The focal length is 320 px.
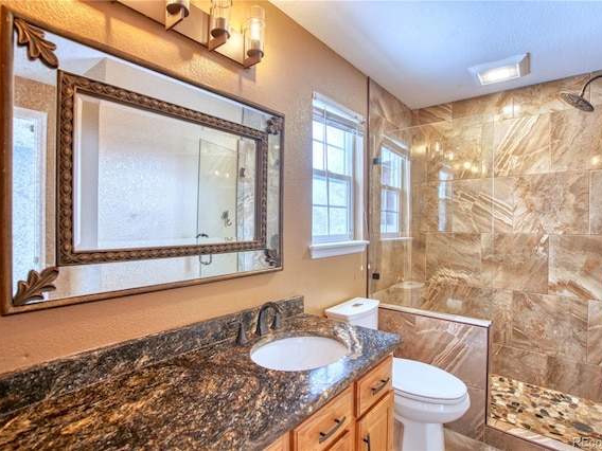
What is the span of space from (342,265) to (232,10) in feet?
4.92

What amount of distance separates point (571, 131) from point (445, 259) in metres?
1.32

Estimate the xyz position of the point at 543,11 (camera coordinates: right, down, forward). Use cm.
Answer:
(122, -108, 160)

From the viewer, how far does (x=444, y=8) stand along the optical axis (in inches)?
62.4

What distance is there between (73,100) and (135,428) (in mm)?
895

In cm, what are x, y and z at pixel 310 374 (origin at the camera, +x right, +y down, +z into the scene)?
(3, 49, 105)

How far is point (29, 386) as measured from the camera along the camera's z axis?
84 cm

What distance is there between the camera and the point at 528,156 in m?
2.51

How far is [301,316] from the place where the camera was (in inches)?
66.5

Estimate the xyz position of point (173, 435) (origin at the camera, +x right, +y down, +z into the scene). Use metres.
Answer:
(-0.29, 0.48, 0.73)

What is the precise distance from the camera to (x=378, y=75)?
2.32 meters

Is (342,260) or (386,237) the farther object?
(386,237)

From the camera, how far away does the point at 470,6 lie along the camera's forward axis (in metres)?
1.57

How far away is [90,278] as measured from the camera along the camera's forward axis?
37.7 inches

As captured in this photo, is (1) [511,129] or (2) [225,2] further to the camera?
(1) [511,129]

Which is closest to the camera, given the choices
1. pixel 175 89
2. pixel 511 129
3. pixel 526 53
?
pixel 175 89

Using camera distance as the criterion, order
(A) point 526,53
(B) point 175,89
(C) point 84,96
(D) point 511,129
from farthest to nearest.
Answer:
(D) point 511,129
(A) point 526,53
(B) point 175,89
(C) point 84,96

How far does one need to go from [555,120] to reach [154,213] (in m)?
2.86

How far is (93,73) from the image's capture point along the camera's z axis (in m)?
0.96

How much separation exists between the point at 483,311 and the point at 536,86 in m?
1.85

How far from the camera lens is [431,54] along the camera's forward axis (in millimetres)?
2018

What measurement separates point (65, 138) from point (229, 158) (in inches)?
22.9

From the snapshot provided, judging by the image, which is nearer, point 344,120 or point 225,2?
point 225,2
